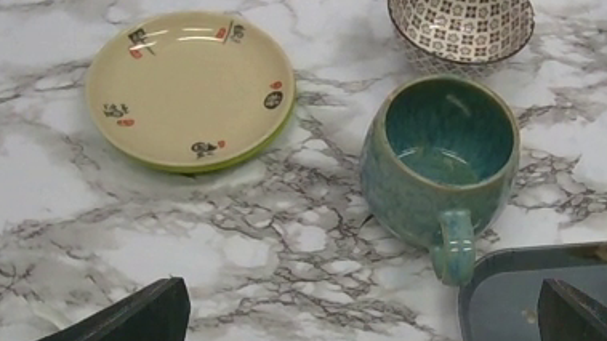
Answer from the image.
Turning the picture 90 degrees anticlockwise into portrait, which half would hold the speckled bowl near (460,4), the top or bottom? top
If this photo were printed across a two-page spread, which page would the dark teal mug be on, left or right? right
